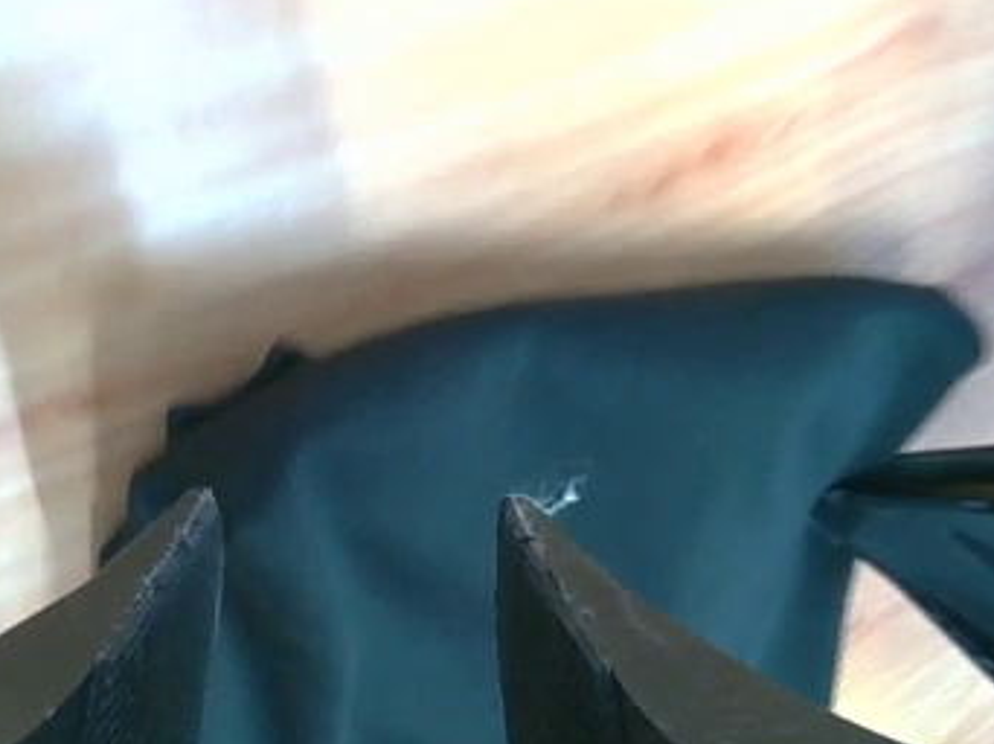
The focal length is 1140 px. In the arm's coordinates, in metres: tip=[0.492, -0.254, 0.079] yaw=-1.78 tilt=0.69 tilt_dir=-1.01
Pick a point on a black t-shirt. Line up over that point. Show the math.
Black t-shirt: at (576, 446)
Where the gripper would land: (173, 359)
Offset right in the image ≈ 0.079 m
Offset up in the image ≈ -0.029 m
Image right, in the arm's axes = (cos(yaw), sin(yaw)) = (cos(-1.78), sin(-1.78)) = (-0.208, -0.978)
Image up, in the arm's axes = (-sin(yaw), cos(yaw)) = (0.978, -0.208)
Move = offset right × image right + offset up × image up = 0.079 × (-0.208, -0.978) + (-0.029) × (0.978, -0.208) = (-0.045, -0.071) m
Goal = tip + move = (0.492, -0.254) + (-0.045, -0.071) = (0.447, -0.325) m
Length of the move = √((-0.045)² + (-0.071)²) = 0.084 m
Already lined up (within 0.02 m)? 0.084 ≥ 0.02, so no
